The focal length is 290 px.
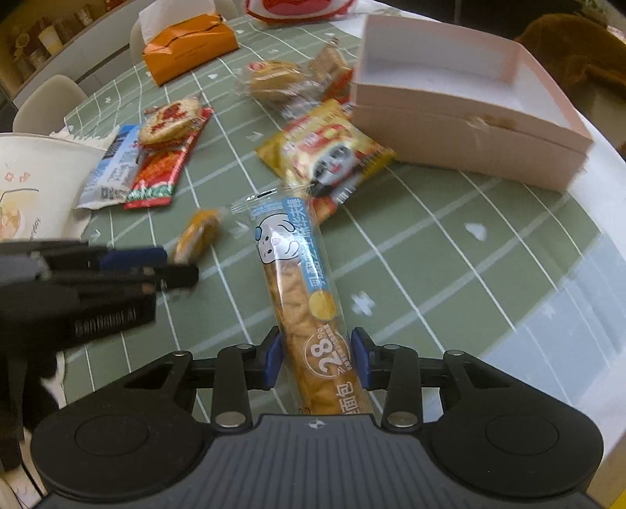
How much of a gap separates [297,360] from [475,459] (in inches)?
3.54

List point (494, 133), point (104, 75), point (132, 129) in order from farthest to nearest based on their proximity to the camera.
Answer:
point (104, 75), point (132, 129), point (494, 133)

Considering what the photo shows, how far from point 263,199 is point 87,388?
0.21 meters

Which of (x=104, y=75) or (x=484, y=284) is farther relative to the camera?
(x=104, y=75)

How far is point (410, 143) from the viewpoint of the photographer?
0.640 ft

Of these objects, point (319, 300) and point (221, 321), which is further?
point (221, 321)

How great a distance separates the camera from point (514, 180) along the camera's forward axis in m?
0.20

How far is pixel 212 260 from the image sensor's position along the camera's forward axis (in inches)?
7.99

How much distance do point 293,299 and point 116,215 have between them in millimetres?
237

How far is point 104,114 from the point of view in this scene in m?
0.38

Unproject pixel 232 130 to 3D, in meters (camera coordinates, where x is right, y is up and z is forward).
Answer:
(-0.086, 0.140, 0.269)

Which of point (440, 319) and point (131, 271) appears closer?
point (131, 271)

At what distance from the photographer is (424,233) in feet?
0.62

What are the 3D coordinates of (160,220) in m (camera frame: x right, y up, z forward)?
(-0.139, 0.041, 0.231)

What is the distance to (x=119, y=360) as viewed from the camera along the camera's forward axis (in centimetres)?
17.9

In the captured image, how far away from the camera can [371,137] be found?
0.20 meters

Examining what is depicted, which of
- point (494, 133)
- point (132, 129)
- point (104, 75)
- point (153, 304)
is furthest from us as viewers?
point (104, 75)

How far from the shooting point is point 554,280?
16.0 centimetres

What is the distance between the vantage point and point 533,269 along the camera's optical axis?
0.17 m

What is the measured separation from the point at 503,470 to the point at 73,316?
13.1cm

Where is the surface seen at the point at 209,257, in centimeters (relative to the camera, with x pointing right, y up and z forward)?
(-7.8, 0.7, 20.4)

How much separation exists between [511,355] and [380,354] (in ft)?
0.37

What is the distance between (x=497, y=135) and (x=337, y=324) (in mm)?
172
